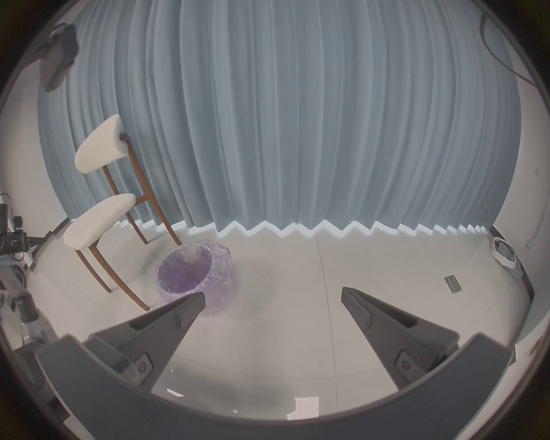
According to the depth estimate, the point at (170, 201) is 88.8 centimeters from the camera.
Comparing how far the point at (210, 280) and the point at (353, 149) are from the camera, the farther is the point at (353, 149).
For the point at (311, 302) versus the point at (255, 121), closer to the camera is the point at (311, 302).
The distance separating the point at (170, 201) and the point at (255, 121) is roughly 76.5 centimeters.
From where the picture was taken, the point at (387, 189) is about 66.9 centimeters away.
